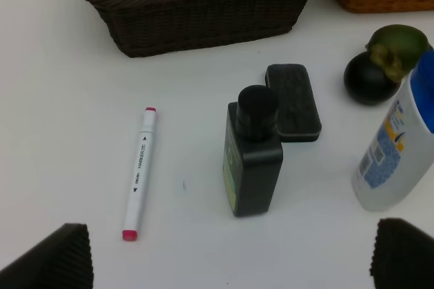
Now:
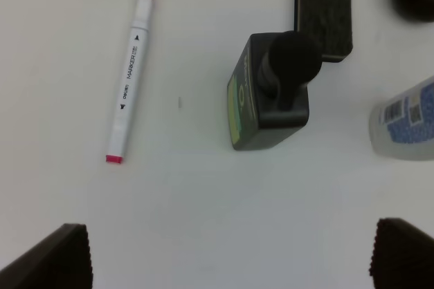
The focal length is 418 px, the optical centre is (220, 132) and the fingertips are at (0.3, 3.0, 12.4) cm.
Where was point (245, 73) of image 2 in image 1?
[229, 135]
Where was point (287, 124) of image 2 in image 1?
[266, 161]
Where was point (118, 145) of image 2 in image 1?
[132, 220]
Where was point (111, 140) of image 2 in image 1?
[126, 217]
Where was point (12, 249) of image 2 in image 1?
out of view
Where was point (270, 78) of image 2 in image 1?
[243, 119]
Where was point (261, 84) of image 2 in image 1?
[240, 132]
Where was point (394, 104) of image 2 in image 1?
[364, 157]
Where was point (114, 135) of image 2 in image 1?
[129, 213]
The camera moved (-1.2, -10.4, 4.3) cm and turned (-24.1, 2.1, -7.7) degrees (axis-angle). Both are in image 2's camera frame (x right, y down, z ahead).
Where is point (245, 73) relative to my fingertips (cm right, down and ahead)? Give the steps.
In image 1: (229, 135)
Lens distortion: small
Without the rotation = (229, 135) rotated by (24.1, -2.1, 7.7) degrees = (226, -51)
Shift in y = -51 − 73 = -124 px
Pixels from centre = -51 − 132 = -183 px
Depth = (focal length × move down − pixels from centre × move ahead) ÷ shift = (418 × (-10.4) − (-183) × 4.3) ÷ (-124) = (-4347.2 − (-786.9)) ÷ (-124) = -3560.3 ÷ (-124) = 28.7 cm
Right of the camera = (x − centre x) × depth ÷ focal length = (245 − 220) × 28.7 ÷ 418 = 1.7 cm
Down from the camera = (y − centre y) × depth ÷ focal length = (73 − 132) × 28.7 ÷ 418 = -4.1 cm
From the fingertips = (right, down, depth) − fingertips = (1.7, -4.1, 28.7) − (0.3, 3.0, 12.4) = (1.4, -7.1, 16.3) cm
Between the fingers? no
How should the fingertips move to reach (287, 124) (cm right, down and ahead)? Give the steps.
In image 1: (266, 161)
Lens distortion: small
Without the rotation = (266, 161) rotated by (24.1, -2.1, 7.7) degrees = (261, -15)
Shift in y = -15 − 124 = -139 px
Pixels from centre = -15 − 132 = -147 px
Depth = (focal length × move down − pixels from centre × move ahead) ÷ shift = (418 × (-10.4) − (-147) × 4.3) ÷ (-139) = (-4347.2 − (-632.1)) ÷ (-139) = -3715.1 ÷ (-139) = 26.7 cm
Right of the camera = (x − centre x) × depth ÷ focal length = (287 − 220) × 26.7 ÷ 418 = 4.3 cm
Down from the camera = (y − centre y) × depth ÷ focal length = (124 − 132) × 26.7 ÷ 418 = -0.5 cm
From the fingertips = (right, down, depth) − fingertips = (4.3, -0.5, 26.7) − (0.3, 3.0, 12.4) = (4.0, -3.5, 14.3) cm
Between the fingers? no
